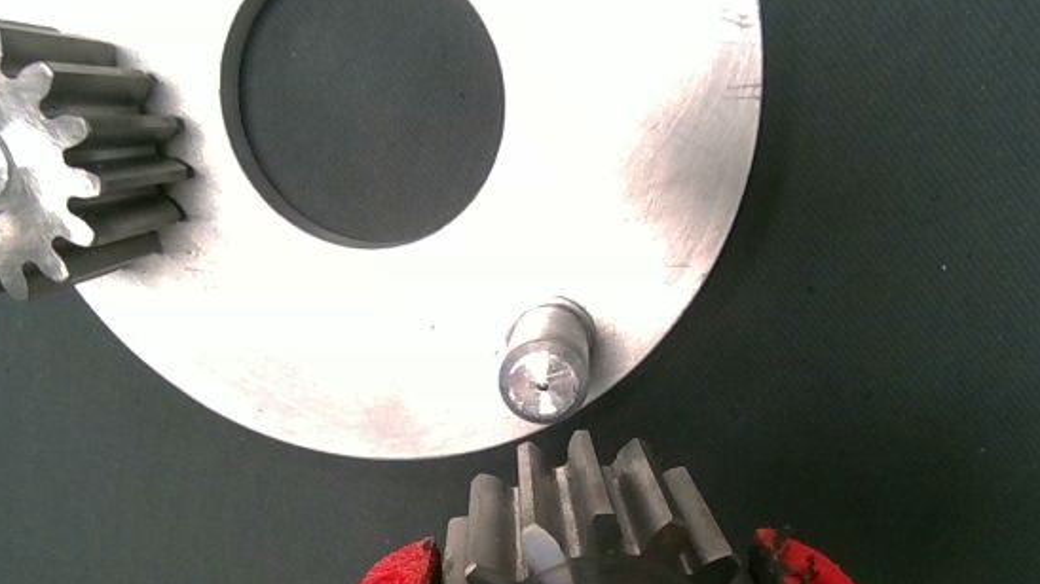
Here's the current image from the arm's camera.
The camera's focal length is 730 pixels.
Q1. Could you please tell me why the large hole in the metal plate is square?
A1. The large hole in the plate is actually round, not square.

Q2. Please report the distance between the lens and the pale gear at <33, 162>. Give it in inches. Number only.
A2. 4.2

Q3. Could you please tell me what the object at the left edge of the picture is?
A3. A metal gear.

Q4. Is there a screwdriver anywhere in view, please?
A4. No, there is no screwdriver in view.

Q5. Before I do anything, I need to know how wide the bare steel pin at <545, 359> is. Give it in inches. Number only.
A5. 0.5

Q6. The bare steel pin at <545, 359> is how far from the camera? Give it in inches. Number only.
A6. 4.5

